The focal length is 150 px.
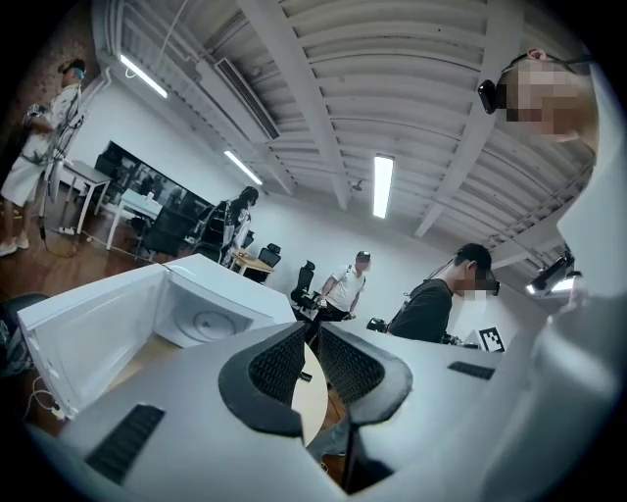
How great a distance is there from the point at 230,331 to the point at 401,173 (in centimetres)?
261.2

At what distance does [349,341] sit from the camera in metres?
0.075

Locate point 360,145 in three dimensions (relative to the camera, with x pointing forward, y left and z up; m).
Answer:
(1.838, -0.664, 1.522)

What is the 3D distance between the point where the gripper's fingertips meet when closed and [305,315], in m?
3.173

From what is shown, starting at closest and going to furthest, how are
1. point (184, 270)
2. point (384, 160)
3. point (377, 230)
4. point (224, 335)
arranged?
1. point (184, 270)
2. point (224, 335)
3. point (384, 160)
4. point (377, 230)

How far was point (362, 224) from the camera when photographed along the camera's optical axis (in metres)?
3.134

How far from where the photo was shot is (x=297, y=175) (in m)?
3.490

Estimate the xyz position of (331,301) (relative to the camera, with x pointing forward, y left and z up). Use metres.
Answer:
(1.831, -0.223, -0.652)

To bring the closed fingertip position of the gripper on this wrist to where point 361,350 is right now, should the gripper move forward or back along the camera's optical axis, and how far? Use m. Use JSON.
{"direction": "back", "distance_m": 0.044}

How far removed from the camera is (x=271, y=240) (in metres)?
3.844

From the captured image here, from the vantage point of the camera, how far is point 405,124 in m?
1.181

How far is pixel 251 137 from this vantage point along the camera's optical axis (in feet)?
7.105

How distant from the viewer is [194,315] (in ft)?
1.570

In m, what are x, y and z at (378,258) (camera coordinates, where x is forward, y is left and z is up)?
(2.860, -1.303, -0.158)

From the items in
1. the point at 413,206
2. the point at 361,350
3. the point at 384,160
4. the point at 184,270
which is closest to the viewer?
the point at 361,350

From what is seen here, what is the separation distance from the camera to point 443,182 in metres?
1.494

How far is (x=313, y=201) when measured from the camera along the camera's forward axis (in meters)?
3.707

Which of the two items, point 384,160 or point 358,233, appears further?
point 358,233

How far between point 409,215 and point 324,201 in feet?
6.521

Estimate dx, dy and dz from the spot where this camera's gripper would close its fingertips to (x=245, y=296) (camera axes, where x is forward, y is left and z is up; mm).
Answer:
(345, 236, -99)

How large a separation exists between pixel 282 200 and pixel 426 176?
137.16 inches

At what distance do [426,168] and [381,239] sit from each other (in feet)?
5.357

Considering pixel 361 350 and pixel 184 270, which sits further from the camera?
pixel 184 270

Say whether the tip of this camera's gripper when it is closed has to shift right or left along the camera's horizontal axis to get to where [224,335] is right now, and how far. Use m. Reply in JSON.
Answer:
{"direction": "left", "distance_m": 0.356}

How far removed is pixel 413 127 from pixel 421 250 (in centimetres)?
223.4

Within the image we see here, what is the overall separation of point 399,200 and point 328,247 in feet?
5.707

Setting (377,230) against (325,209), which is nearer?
(377,230)
